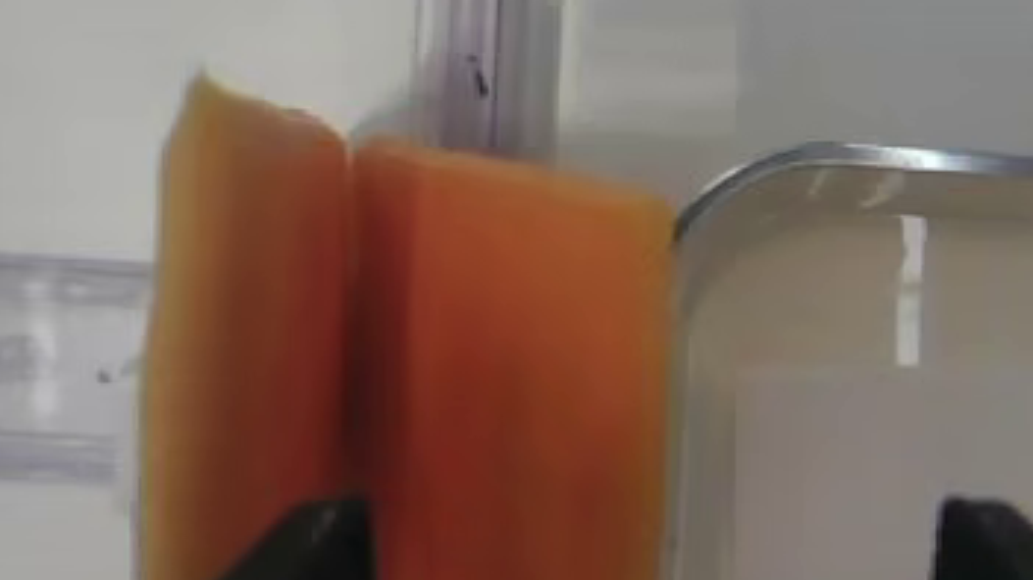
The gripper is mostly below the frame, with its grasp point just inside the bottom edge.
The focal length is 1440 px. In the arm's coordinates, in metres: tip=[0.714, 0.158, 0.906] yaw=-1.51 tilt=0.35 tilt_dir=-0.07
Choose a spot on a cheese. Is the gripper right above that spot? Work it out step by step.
Cheese: at (495, 496)
Spot straight below the gripper: (639, 487)
Gap right in the image ≈ -0.016 m
Gap up in the image ≈ -0.006 m
Image right, in the arm's axes = (cos(yaw), sin(yaw)) = (cos(-1.51), sin(-1.51)) = (0.061, -0.998)
Image up, in the arm's axes = (-sin(yaw), cos(yaw)) = (0.998, 0.061)
Move = gap right * image right + gap up * image up = -0.016 * (0.061, -0.998) + (-0.006) * (0.998, 0.061) = (-0.007, 0.016) m
Target = tip + move = (0.714, 0.158) + (-0.007, 0.016) = (0.707, 0.174) m
Distance to move = sqrt((-0.007)^2 + 0.016^2) = 0.017 m
Lined up (within 0.02 m)? 0.017 < 0.02, so yes
